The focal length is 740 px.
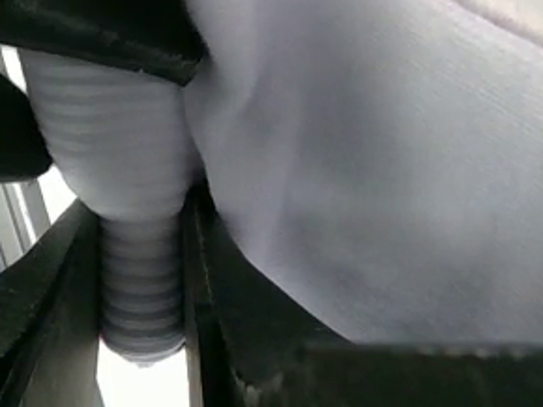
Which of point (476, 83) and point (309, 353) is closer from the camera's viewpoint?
point (309, 353)

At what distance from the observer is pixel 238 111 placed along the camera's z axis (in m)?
0.12

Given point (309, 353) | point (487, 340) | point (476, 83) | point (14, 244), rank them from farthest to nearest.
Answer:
point (14, 244) → point (487, 340) → point (476, 83) → point (309, 353)

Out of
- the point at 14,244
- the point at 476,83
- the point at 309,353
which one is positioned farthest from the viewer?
the point at 14,244

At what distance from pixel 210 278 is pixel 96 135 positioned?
0.127 feet

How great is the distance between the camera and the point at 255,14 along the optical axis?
0.12m

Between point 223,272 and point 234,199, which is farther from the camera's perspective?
point 234,199

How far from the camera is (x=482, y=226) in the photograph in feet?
0.36

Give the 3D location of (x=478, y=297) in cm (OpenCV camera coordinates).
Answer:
(3.0, 1.3, 11.6)

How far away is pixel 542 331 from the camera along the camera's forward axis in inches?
4.35

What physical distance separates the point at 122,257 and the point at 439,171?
0.188ft

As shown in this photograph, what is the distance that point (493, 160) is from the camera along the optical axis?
102mm

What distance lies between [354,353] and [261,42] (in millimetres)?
88

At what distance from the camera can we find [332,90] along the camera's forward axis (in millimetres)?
118

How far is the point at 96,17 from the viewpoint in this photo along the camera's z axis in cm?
9.0

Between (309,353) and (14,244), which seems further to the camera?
(14,244)

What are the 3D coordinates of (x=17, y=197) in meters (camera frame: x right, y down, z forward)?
(-0.090, -0.002, 0.255)

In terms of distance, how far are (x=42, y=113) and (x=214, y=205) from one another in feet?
0.11

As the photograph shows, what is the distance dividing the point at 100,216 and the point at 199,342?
54 mm

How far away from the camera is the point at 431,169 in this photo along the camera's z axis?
0.11 metres

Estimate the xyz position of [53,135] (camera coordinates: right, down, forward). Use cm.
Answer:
(-3.8, -1.2, 12.5)

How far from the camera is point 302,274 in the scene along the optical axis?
0.470 feet
